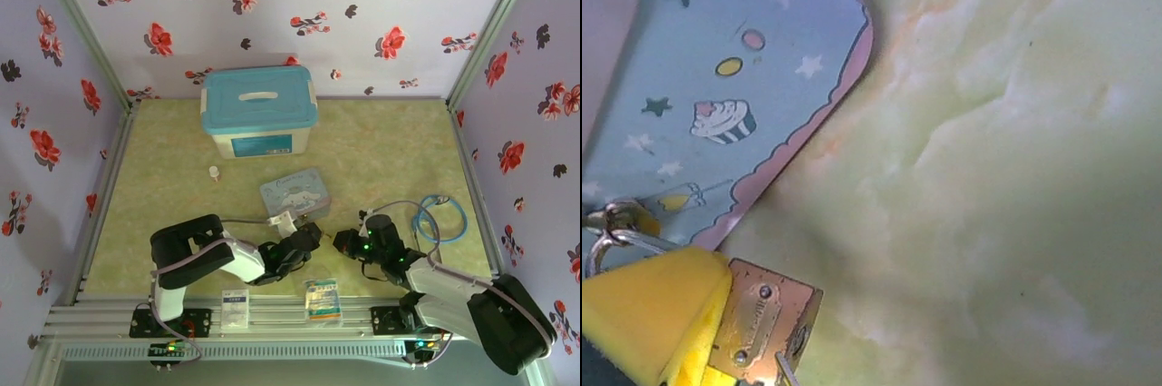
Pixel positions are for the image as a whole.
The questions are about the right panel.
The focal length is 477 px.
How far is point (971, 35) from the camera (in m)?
0.106
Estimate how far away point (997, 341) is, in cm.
10.2
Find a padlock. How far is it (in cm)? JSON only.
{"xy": [767, 325], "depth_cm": 12.2}
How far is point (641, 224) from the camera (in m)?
0.149
